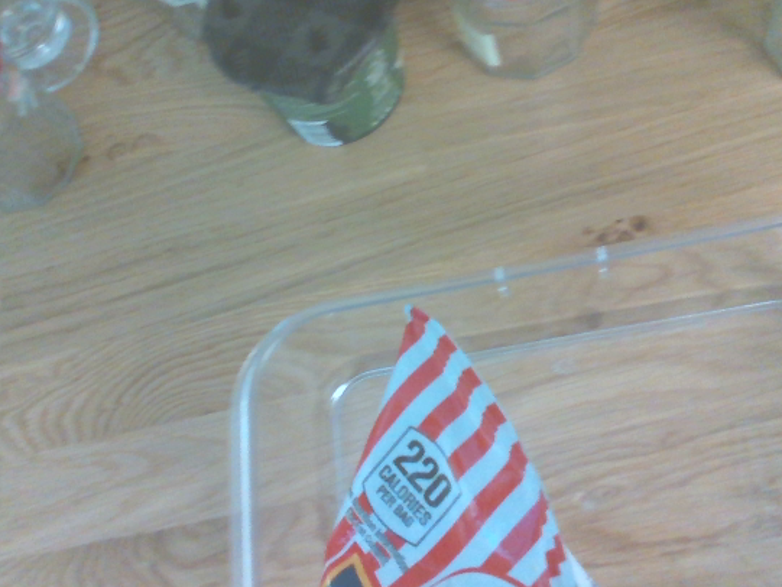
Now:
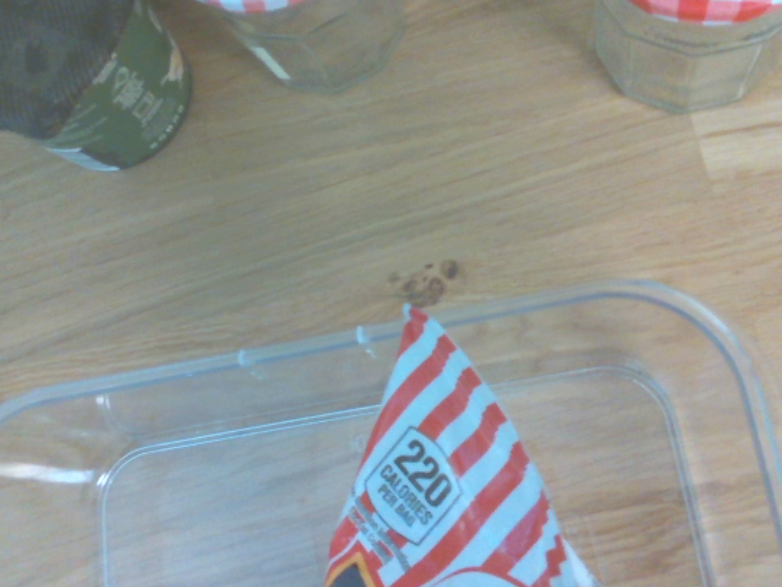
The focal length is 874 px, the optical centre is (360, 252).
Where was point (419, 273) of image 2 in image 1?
[611, 227]
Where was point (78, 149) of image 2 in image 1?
[323, 122]
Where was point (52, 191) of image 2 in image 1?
[281, 162]
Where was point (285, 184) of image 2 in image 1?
[489, 155]
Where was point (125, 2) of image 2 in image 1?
out of view
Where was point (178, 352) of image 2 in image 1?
[400, 293]
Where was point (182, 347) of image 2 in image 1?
[403, 289]
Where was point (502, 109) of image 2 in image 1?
[681, 92]
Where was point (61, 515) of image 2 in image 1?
[304, 426]
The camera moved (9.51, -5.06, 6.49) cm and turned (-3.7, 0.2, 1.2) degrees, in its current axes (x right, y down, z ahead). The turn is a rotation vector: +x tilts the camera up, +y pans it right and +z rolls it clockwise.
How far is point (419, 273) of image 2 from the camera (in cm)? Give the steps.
Same point in image 1: (611, 227)
Lens distortion: small
With the camera's turn undone = (611, 227) rotated by (3.7, -0.2, -1.2) degrees = (608, 165)
Shift in x = 608 − 419 = 189 px
Pixels from centre = 608 − 360 = 248 px
Depth = (focal length × move right − pixels from centre × move ahead) / shift = (874 × 9.51 − 248 × 6.49) / 189 = (8311.74 − 1609.52) / 189 = 6702.22 / 189 = 35.5 cm
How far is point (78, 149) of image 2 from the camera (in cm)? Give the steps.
Same point in image 1: (323, 122)
Lens distortion: small
With the camera's turn undone = (323, 122) rotated by (3.7, -0.2, -1.2) degrees = (316, 64)
Shift in x = 316 − 78 = 238 px
Pixels from centre = 316 − 360 = -44 px
Depth = (focal length × move right − pixels from centre × move ahead) / shift = (874 × 9.51 − (-44) × 6.49) / 238 = (8311.74 − (-285.56)) / 238 = 8597.3 / 238 = 36.1 cm
